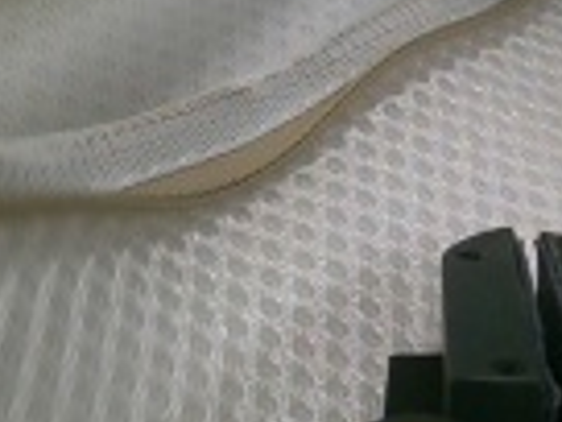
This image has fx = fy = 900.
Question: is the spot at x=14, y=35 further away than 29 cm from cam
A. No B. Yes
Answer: A

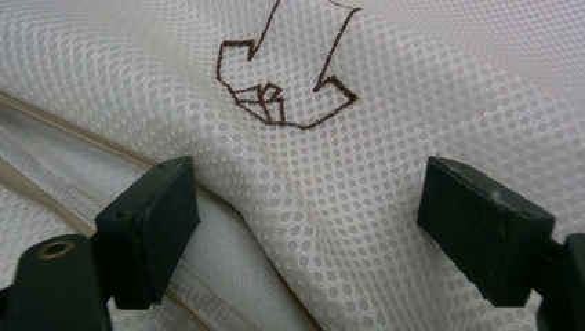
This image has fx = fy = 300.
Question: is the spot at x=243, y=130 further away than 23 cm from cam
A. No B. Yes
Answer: A

